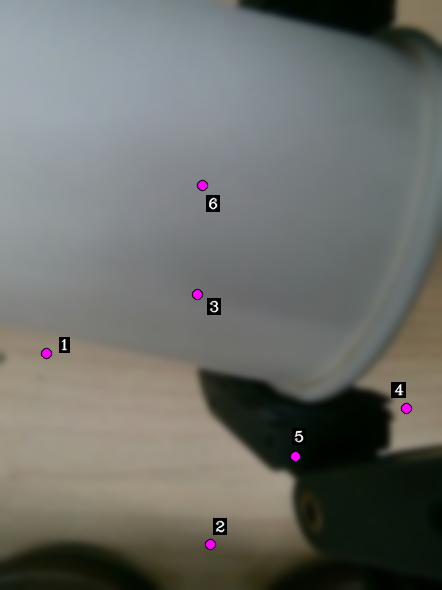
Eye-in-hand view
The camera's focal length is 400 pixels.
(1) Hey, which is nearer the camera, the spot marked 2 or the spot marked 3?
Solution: The spot marked 3
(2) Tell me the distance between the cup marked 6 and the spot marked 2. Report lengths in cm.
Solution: 13.5 cm
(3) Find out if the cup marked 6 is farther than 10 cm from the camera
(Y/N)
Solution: N
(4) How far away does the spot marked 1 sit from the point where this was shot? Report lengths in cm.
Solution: 14.5 cm
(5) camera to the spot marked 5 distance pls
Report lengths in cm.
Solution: 6.0 cm
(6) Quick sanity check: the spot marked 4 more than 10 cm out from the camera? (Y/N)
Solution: Y
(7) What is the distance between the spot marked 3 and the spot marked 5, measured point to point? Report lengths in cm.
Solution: 2.9 cm
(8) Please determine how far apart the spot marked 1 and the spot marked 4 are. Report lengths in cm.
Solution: 13.0 cm
